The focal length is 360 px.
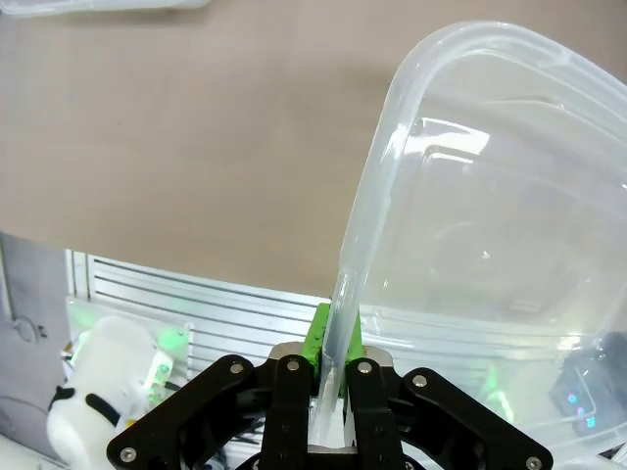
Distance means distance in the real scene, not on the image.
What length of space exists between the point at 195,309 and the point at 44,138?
1.157 ft

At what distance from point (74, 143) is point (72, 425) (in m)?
0.341

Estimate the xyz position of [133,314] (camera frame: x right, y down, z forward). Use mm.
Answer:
(-307, 127, 545)

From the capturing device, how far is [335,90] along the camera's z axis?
1.011ft

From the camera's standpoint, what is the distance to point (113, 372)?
449 mm

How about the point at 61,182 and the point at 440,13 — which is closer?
the point at 440,13

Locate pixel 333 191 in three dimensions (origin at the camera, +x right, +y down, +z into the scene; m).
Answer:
(0.019, -0.047, 0.344)

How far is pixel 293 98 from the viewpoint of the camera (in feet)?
1.013

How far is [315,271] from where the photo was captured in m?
0.374

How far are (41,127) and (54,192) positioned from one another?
0.248 feet

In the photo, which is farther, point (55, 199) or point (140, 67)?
point (55, 199)

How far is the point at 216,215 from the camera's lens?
346 mm

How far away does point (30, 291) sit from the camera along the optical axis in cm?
131.2

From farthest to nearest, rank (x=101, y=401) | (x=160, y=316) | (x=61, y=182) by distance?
(x=160, y=316), (x=101, y=401), (x=61, y=182)

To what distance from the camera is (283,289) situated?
0.381m

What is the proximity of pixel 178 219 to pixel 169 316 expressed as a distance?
27.5cm

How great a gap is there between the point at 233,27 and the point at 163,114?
0.105 metres

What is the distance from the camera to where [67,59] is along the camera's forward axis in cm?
27.2

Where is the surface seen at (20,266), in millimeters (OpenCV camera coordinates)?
(-1384, 126, 1264)

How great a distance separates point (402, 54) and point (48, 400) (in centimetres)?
243.2

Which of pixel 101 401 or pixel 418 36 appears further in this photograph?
pixel 101 401

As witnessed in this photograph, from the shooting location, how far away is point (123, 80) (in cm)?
28.9

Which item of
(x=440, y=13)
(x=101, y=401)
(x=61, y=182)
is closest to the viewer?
(x=440, y=13)
